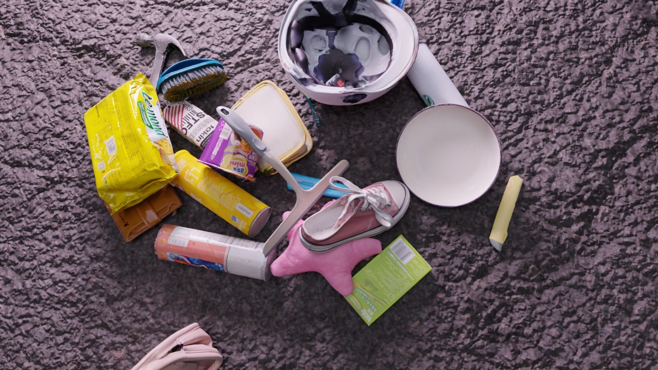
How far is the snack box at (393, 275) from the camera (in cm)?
86.4
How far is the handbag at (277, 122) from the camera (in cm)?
94.5
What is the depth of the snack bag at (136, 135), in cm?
90.4
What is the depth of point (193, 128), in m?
0.916
